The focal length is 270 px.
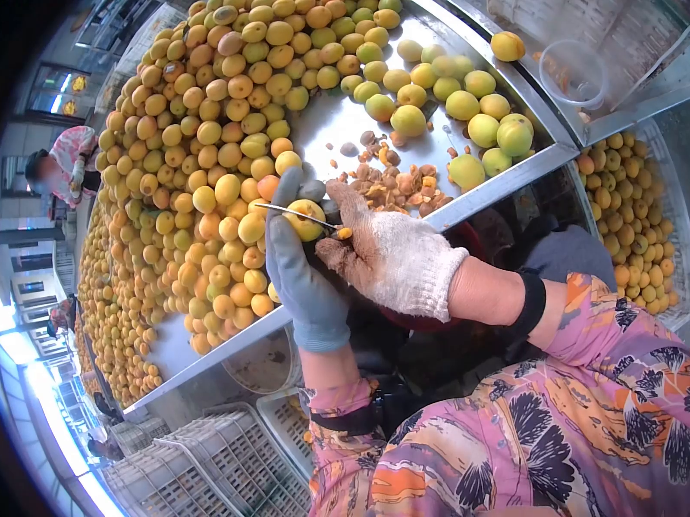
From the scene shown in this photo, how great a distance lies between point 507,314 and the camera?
0.596 feet

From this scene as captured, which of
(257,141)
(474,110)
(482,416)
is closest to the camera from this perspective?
(482,416)

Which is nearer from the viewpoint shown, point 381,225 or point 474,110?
point 381,225

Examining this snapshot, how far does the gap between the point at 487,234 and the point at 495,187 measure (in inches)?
16.06

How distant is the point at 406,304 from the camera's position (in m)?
0.204

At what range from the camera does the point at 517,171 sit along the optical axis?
0.244 metres

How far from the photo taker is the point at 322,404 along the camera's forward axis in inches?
9.76

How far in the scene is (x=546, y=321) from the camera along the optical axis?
0.171 metres

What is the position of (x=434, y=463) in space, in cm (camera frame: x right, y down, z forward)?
(7.1, 18.1, 17.2)

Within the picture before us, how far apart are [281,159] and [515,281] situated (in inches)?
13.99

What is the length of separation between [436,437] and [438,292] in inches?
5.78

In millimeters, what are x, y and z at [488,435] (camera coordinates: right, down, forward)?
(125, 164, 177)

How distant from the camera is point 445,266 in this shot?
19.9 cm

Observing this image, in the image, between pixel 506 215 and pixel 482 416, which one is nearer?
pixel 482 416

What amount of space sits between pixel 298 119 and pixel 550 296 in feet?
1.461

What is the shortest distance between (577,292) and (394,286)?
168 mm

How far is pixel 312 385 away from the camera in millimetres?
257

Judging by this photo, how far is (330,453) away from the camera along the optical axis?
24.8 centimetres

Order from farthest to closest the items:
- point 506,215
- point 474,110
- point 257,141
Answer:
point 506,215
point 257,141
point 474,110

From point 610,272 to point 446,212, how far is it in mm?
216

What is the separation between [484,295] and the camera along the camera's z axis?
18.6 cm

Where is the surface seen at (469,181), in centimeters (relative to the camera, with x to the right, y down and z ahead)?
(14.6, -9.4, 28.2)
